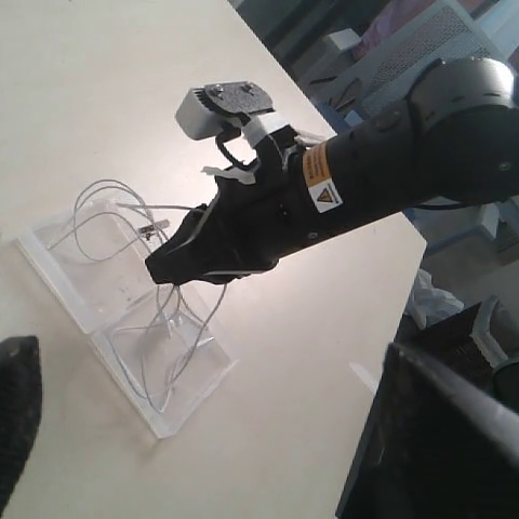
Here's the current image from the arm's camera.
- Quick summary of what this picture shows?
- A black robot arm is handling thin grey cable over an open clear plastic case on a pale table.
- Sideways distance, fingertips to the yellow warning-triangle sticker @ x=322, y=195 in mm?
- 60 millimetres right
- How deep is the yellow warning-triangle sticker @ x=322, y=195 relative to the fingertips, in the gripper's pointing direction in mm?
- around 189 millimetres
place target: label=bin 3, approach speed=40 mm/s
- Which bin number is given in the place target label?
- The place target label gives bin 3.
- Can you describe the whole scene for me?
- A black robot arm with a camera mounted near its gripper reaches over a pale tabletop, holding some thin grey cable. An open clear plastic case with more of the looped cable lies on the table under the gripper. Beyond the table edge there's a light-coloured chair with a perforated back and some dark equipment, and dark blurry gripper parts show at the edges of the view.
